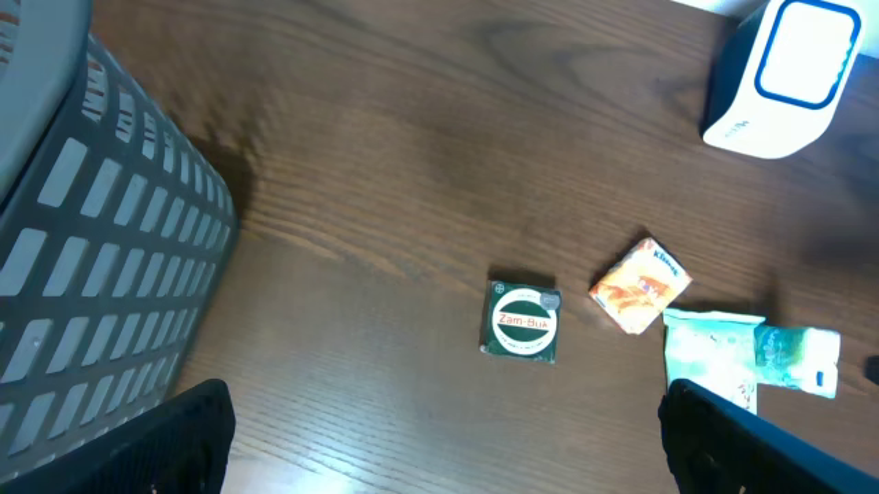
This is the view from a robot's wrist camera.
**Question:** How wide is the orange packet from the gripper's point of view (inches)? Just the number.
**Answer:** 3.0

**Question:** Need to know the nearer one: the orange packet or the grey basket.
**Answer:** grey basket

